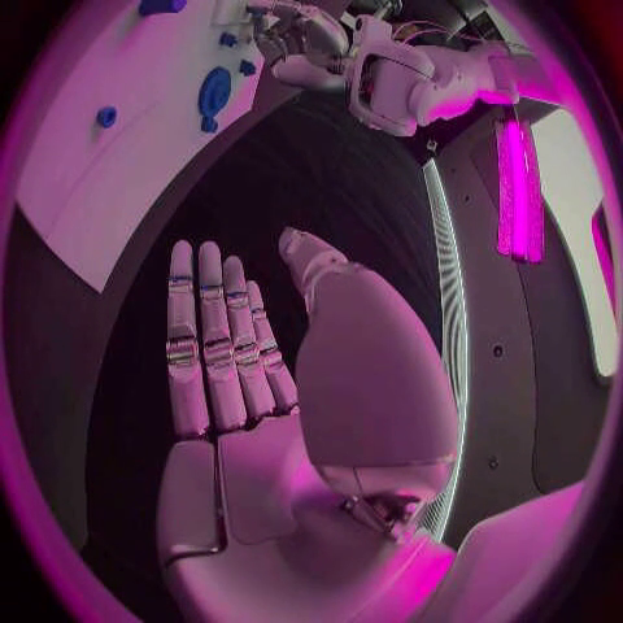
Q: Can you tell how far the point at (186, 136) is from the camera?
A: 162 mm
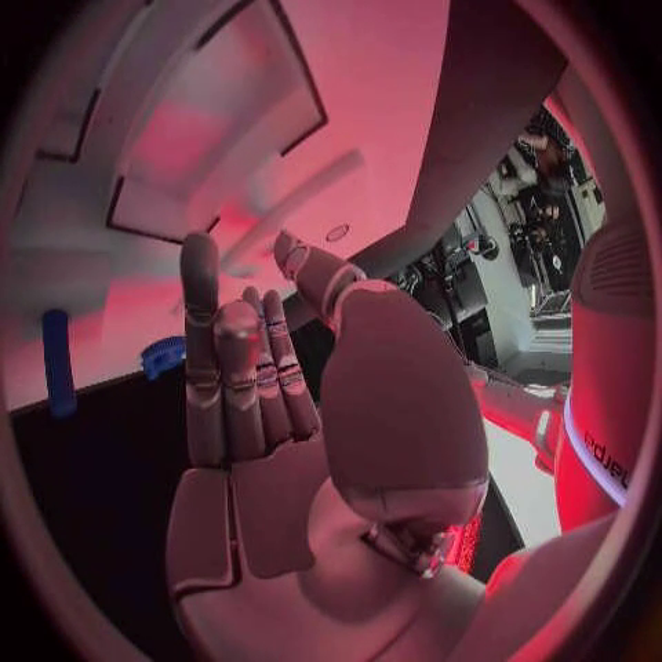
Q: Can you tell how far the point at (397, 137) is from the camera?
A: 84 mm
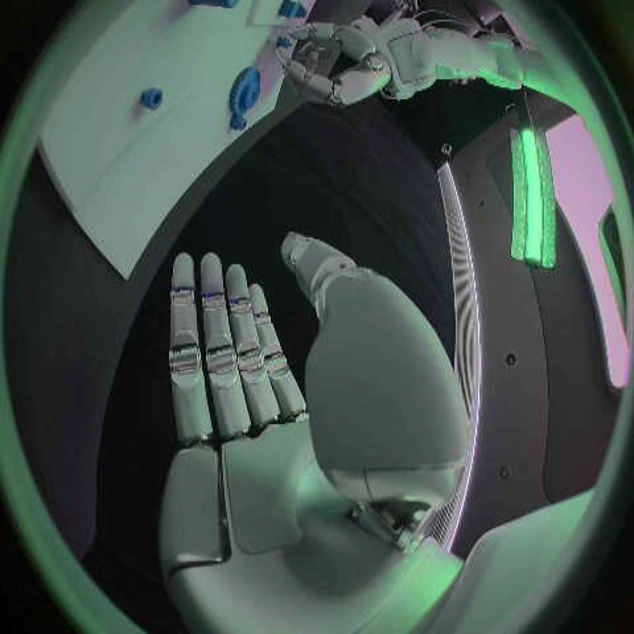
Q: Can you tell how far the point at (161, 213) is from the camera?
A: 160 mm
